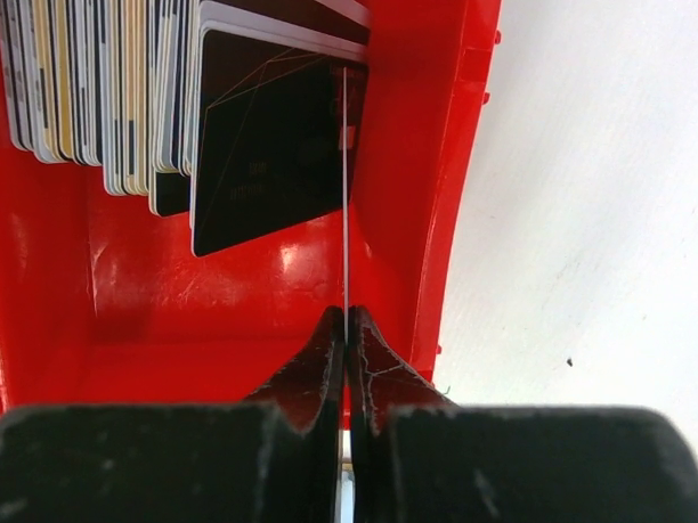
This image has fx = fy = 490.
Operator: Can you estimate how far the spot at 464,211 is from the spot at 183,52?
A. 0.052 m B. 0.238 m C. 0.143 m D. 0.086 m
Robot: C
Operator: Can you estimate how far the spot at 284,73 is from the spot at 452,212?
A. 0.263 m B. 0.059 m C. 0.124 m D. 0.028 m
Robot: B
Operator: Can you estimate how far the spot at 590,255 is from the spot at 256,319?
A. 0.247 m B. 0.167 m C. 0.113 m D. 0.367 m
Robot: B
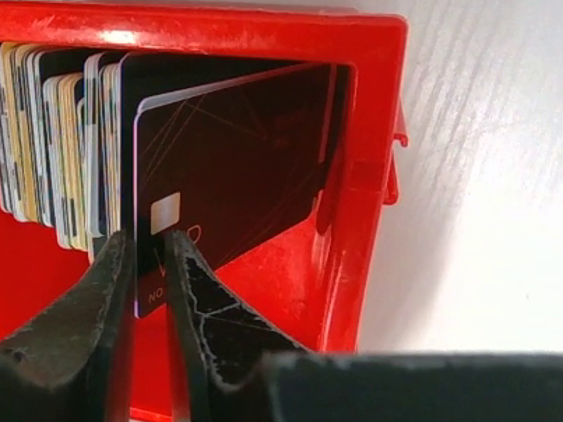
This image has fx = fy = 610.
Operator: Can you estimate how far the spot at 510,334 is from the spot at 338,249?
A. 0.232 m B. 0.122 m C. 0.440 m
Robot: B
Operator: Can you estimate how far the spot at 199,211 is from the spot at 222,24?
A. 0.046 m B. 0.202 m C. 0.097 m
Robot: A
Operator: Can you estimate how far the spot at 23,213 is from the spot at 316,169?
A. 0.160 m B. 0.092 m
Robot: B
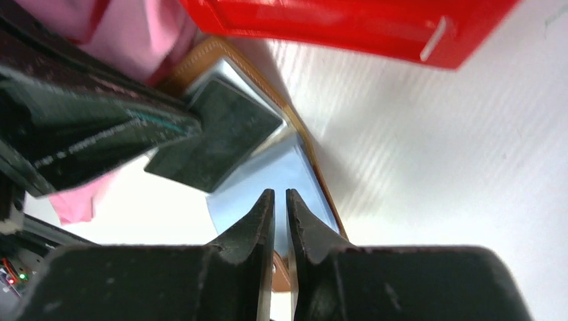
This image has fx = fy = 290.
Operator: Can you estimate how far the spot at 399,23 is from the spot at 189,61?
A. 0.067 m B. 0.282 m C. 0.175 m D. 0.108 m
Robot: D
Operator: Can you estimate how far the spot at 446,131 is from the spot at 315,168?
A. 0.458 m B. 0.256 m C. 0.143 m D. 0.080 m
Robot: D
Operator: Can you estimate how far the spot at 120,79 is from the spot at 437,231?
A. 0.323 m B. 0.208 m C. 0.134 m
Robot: B
